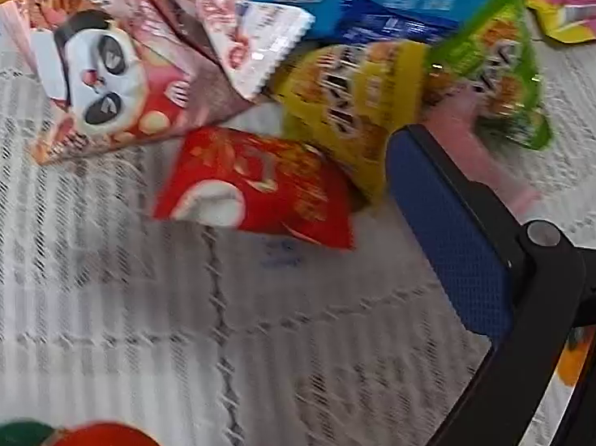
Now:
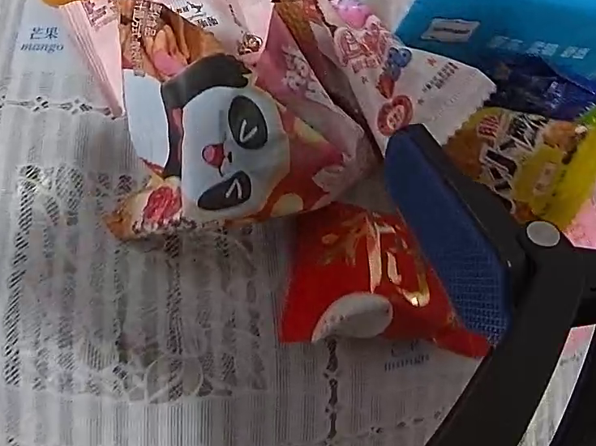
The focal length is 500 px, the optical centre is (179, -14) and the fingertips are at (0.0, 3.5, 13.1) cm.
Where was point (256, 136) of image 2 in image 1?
[119, 64]
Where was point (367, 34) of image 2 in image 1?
[226, 0]
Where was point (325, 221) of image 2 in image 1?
[195, 139]
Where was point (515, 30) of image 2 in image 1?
out of view
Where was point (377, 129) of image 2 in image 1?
[227, 64]
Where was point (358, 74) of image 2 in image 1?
[213, 27]
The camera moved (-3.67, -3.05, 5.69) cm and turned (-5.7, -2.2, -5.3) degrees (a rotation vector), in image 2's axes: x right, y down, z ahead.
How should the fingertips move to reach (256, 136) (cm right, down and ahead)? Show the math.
Match in image 1: (119, 64)
Lens distortion: small
With the camera's turn undone = (119, 64) rotated by (5.7, 2.2, 5.3) degrees = (134, 9)
Parallax in y = 9 − 136 = -127 px
Pixels from centre = 9 − (-14) = 23 px
Depth = (focal length × move down − pixels from centre × move ahead) ÷ parallax = (500 × (-3.05) − 23 × 5.69) ÷ (-127) = (-1525 − 130.87) ÷ (-127) = -1655.87 ÷ (-127) = 13.0 cm
Right of the camera ≈ 2.1 cm
Down from the camera ≈ 4.1 cm
Offset = (right, down, depth) − fingertips = (2.1, 4.1, 13.0) − (0.0, 3.5, 13.1) = (2.1, 0.6, -0.1) cm
Between the fingers? maybe
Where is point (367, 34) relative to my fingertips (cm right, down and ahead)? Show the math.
Match in image 1: (226, 0)
Lens distortion: too large to triangulate
Estimated depth ≈ 16.8 cm
Right of the camera ≈ 6.7 cm
Down from the camera ≈ 1.7 cm
Offset = (right, down, depth) − fingertips = (6.7, 1.7, 16.8) − (0.0, 3.5, 13.1) = (6.7, -1.8, 3.7) cm
Between the fingers? no
